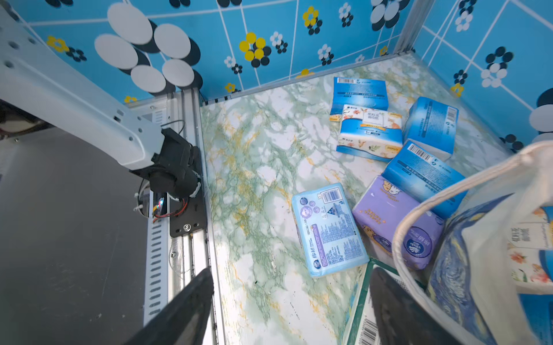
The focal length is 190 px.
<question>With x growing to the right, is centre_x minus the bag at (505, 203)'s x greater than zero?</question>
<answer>No.</answer>
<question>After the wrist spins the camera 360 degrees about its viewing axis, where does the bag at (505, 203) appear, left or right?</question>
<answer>Right.</answer>
